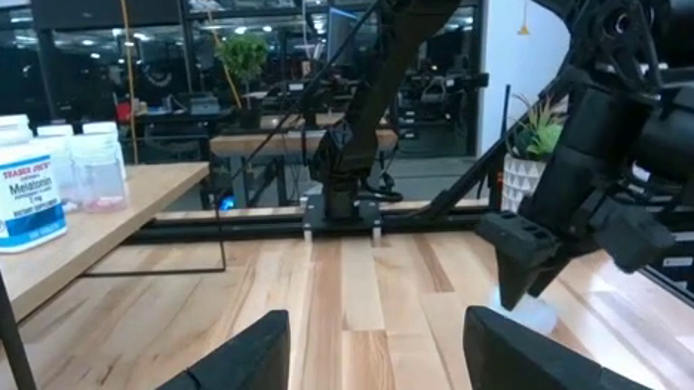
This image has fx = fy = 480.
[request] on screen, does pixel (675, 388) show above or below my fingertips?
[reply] below
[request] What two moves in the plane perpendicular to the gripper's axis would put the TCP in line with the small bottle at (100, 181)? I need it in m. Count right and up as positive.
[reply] (-0.203, -0.029)
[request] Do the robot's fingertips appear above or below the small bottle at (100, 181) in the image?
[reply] below
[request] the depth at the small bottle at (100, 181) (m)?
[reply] 0.398
